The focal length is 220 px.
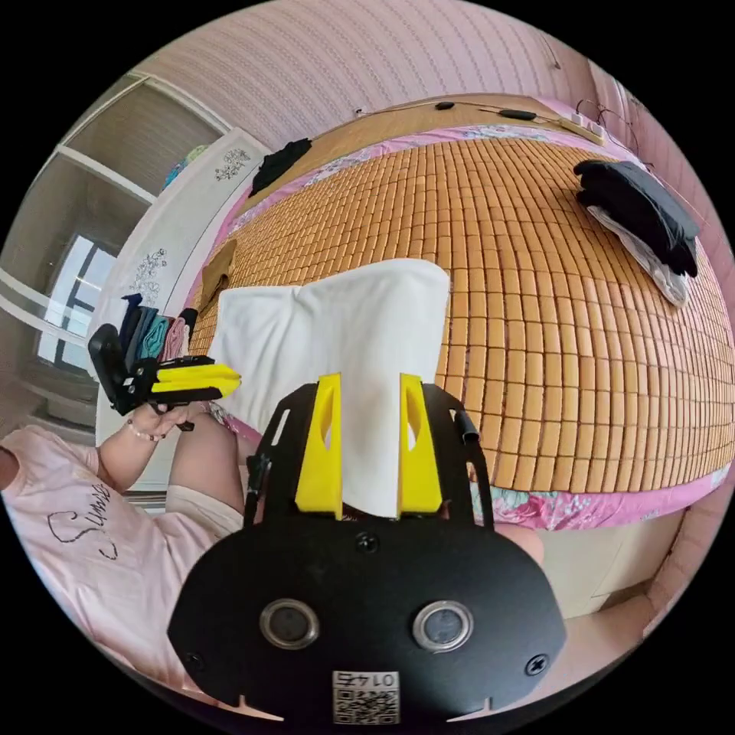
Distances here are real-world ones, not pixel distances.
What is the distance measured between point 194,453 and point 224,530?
0.24 m

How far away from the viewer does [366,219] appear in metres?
0.44

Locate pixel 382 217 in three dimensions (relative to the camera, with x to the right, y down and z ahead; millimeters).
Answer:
(32, -367, 424)

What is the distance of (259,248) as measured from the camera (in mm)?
663

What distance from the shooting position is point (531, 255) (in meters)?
0.25

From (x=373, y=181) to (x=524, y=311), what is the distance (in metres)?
0.57

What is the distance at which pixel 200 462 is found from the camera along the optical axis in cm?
44.3

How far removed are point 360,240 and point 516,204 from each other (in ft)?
1.12

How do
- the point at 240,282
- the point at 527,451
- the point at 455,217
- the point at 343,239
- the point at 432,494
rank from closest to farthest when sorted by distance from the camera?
the point at 432,494 → the point at 527,451 → the point at 455,217 → the point at 343,239 → the point at 240,282

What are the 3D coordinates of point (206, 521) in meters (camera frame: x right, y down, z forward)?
(-0.347, 0.311, 0.318)

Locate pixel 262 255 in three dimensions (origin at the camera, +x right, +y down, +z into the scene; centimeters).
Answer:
(-36.5, -41.2, 62.7)

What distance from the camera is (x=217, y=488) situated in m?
0.42

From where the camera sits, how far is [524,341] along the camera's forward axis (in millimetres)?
239

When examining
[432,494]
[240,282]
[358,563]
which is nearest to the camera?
[358,563]

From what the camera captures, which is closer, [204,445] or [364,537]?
[364,537]

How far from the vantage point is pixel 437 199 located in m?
0.37

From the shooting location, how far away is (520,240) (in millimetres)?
267

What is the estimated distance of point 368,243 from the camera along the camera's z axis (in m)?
0.41

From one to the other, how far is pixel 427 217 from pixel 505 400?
0.38 meters

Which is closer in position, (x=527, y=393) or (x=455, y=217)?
(x=527, y=393)

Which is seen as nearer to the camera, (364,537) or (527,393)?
(364,537)

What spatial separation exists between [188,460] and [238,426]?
180mm

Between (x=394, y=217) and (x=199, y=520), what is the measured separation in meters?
0.78
